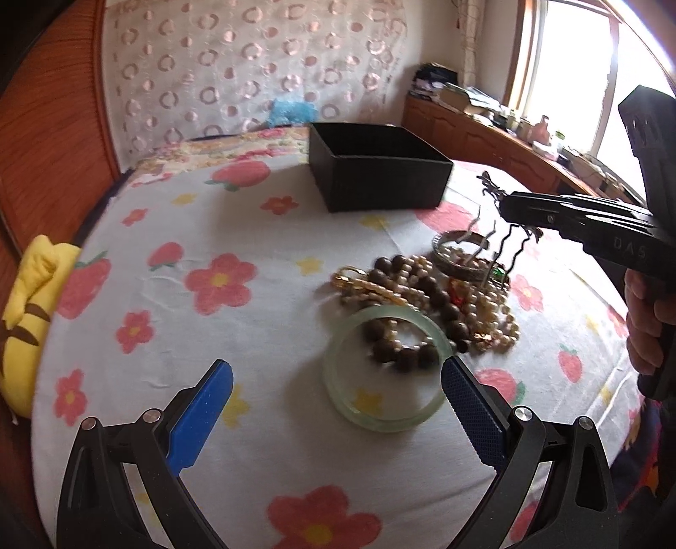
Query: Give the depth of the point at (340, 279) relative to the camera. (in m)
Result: 0.172 metres.
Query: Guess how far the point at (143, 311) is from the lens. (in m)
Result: 0.148 metres.
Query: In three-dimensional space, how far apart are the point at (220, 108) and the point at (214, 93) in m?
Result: 0.139 metres.
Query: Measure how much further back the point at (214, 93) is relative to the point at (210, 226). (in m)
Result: 1.125 metres.
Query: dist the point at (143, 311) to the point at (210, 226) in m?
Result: 0.100 metres.
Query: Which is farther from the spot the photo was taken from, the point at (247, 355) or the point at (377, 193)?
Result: The point at (377, 193).
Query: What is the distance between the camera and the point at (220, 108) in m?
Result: 1.449 metres.
